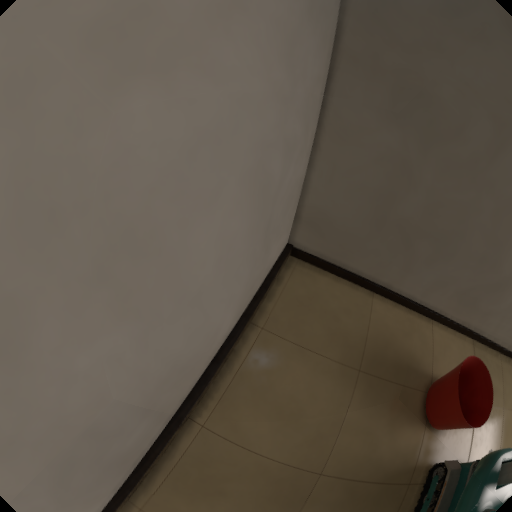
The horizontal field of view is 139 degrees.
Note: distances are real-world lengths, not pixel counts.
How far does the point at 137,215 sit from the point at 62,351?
0.170 meters

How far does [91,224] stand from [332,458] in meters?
0.994

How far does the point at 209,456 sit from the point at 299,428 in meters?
0.356

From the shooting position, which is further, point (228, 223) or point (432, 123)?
point (432, 123)

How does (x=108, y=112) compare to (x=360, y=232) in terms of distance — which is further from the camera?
(x=360, y=232)

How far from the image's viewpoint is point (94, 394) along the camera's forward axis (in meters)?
0.191

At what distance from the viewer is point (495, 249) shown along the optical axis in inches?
22.05

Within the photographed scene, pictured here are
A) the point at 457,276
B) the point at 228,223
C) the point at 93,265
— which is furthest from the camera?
the point at 457,276

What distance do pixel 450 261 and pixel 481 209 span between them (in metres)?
0.324

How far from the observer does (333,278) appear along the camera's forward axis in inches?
45.65

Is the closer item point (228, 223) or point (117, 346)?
point (117, 346)

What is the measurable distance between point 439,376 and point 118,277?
1.443 m

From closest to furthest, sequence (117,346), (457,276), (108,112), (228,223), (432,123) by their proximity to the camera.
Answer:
(108,112)
(117,346)
(228,223)
(432,123)
(457,276)

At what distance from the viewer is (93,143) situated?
4.42 inches

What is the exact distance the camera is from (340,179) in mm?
846

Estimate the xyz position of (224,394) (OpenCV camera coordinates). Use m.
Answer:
(-0.122, 0.535, 0.689)

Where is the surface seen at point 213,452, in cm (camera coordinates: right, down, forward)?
(-15.3, 70.9, 51.7)

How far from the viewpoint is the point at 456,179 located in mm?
551

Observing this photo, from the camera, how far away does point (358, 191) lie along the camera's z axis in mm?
837

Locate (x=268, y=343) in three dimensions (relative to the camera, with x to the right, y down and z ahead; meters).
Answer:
(0.054, 0.380, 0.863)

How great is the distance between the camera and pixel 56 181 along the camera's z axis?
97 millimetres

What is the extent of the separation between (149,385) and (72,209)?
0.379 meters

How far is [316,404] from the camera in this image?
681 mm
